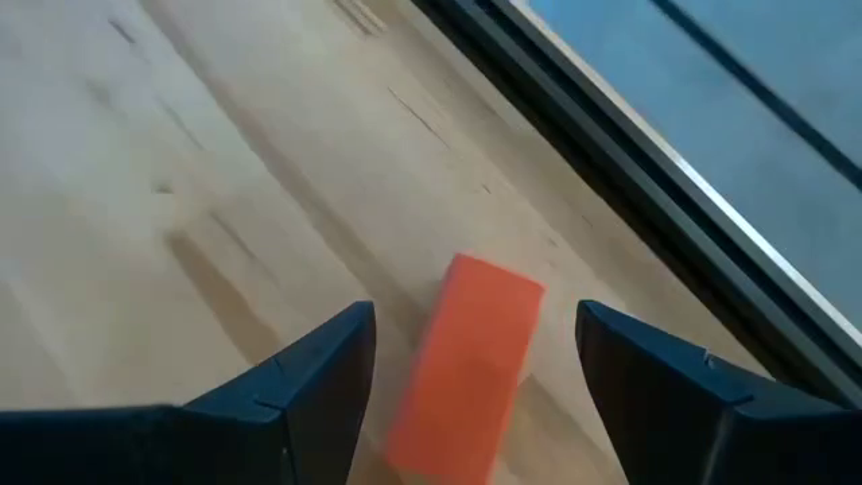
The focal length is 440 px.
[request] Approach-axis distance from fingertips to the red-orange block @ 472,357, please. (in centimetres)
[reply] 0.6 centimetres.
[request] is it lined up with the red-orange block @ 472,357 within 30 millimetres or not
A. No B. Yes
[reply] B.
